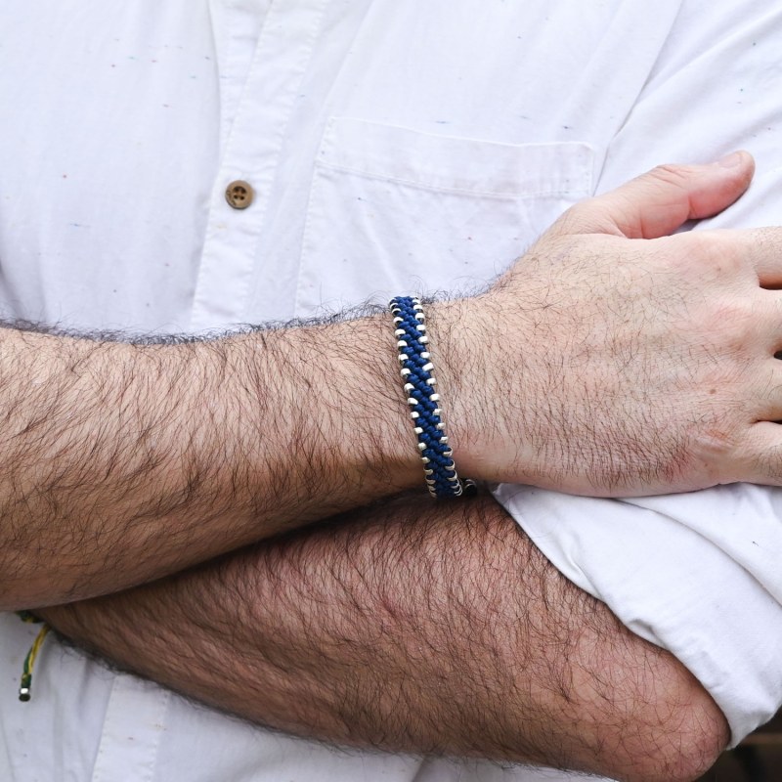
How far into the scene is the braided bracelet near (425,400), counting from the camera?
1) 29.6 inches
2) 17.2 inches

2

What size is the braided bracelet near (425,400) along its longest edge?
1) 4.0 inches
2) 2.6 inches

2

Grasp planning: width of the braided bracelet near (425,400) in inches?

0.4 inches.

